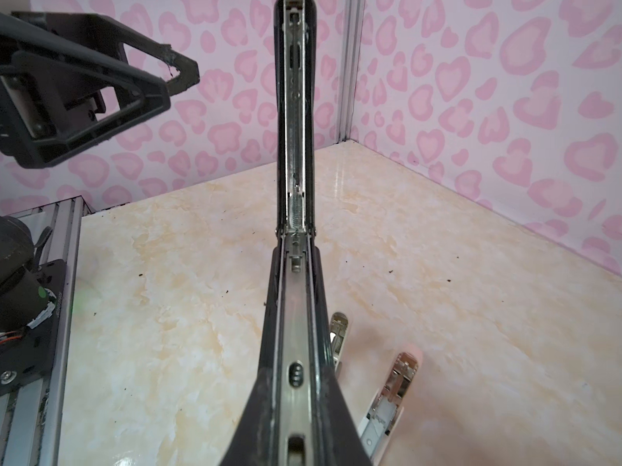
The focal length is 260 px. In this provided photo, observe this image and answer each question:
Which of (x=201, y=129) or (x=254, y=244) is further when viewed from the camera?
(x=201, y=129)

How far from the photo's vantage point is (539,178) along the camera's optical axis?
1.593ft

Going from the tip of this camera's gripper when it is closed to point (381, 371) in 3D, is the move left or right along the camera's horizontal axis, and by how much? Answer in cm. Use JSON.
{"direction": "right", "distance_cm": 8.5}

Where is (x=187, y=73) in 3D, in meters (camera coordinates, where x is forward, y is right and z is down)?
(0.206, -0.101, -0.122)

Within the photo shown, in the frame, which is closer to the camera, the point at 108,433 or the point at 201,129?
the point at 108,433

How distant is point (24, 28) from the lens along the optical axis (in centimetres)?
11.0

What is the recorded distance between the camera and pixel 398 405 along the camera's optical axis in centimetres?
25.0

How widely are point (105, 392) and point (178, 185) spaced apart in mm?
502

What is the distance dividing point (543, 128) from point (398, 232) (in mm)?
280

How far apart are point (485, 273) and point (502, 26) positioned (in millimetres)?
392

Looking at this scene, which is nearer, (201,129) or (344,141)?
(201,129)

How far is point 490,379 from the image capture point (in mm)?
297

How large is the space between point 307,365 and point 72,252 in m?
0.53

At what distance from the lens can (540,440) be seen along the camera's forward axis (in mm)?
258

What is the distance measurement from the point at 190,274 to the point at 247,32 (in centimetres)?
52.6

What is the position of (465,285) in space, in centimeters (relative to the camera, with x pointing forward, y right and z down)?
(39.4, 22.2, 7.1)

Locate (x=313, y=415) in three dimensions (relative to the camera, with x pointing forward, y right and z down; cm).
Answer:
(6.8, 0.0, 4.5)

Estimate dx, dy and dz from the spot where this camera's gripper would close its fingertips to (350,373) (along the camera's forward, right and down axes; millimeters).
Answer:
(202, 51, 97)

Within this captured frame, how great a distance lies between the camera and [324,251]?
44.0 cm

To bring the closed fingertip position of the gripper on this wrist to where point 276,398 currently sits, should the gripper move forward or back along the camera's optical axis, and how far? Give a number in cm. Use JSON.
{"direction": "back", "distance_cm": 1.9}

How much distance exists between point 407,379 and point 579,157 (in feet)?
1.47

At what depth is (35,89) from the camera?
0.12 metres

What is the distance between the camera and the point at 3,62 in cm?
11.1

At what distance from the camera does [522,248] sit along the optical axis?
455 mm

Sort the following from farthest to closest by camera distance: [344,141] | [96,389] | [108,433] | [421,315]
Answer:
[344,141], [421,315], [96,389], [108,433]

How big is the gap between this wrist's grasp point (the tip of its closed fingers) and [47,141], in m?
0.17

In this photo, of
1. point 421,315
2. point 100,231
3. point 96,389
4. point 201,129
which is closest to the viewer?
point 96,389
